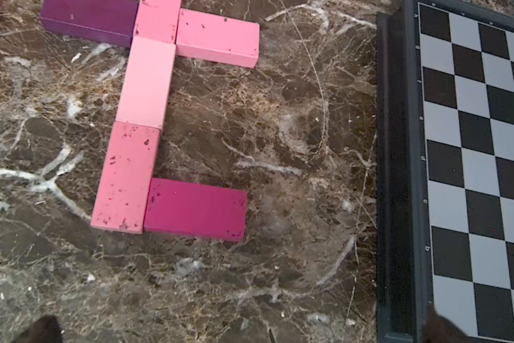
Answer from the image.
**What is the remaining forward travel for the fingers to reach the checkered board located at [498, 160]? Give it in millimeters.**
About 156 millimeters.

**What lateral correction lines the TCP up with the checkered board located at [498, 160]? Give it in millimeters.**
183 millimeters right.

